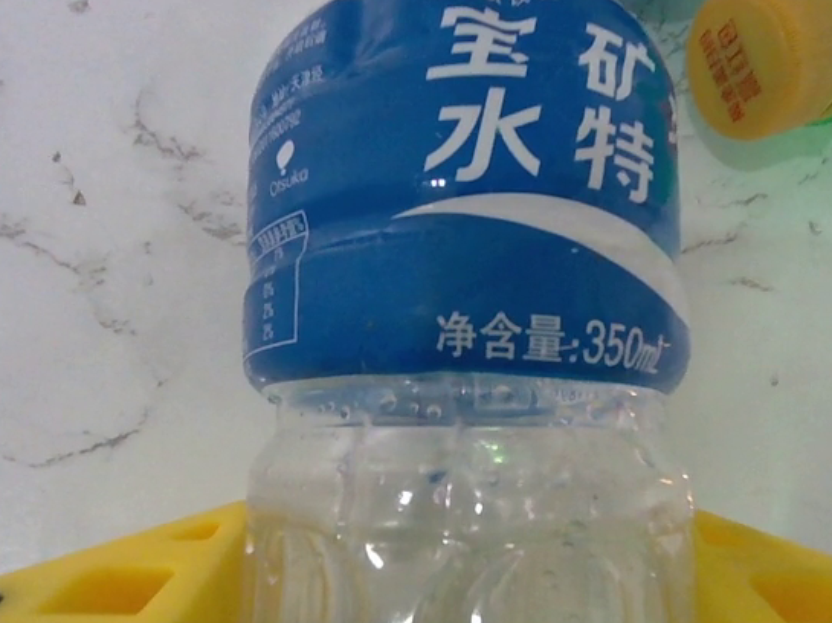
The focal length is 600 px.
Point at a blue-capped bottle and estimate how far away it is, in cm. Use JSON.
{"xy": [469, 547], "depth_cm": 6.2}
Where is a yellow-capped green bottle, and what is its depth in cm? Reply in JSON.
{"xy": [783, 58], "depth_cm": 10.7}
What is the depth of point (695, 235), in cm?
13.8
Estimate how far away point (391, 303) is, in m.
0.06
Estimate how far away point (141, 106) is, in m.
0.12
